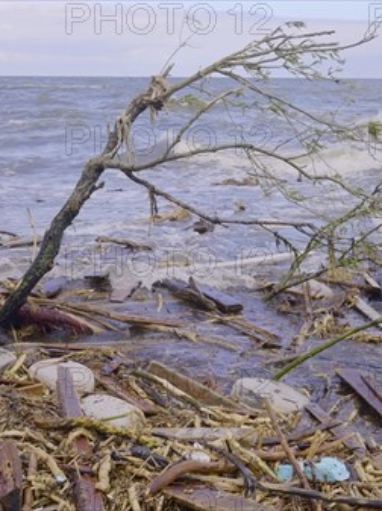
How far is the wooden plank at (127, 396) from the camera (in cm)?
451.6
